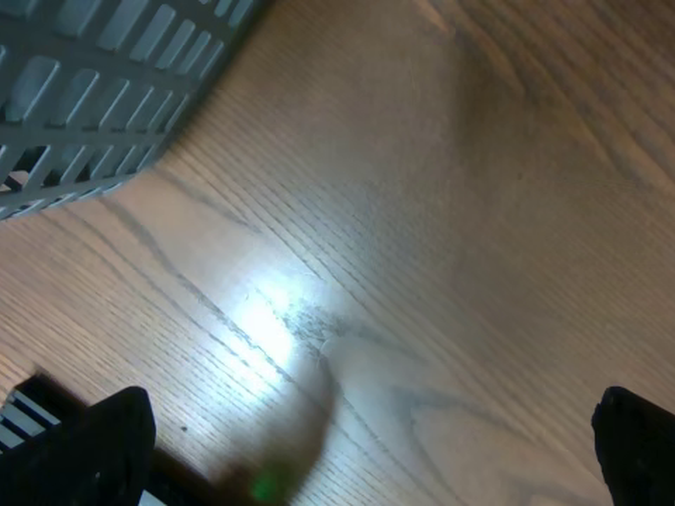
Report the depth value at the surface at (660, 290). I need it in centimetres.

Around 29.5 centimetres

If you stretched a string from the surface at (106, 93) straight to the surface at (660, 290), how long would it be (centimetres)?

Around 34.5 centimetres

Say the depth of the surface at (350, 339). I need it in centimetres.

Around 33.5 centimetres

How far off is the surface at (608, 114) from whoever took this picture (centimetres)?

Around 28.1 centimetres

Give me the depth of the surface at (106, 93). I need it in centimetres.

Around 20.1 centimetres

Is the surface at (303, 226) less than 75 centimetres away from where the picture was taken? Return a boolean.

True

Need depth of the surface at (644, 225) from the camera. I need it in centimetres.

Around 28.9 centimetres

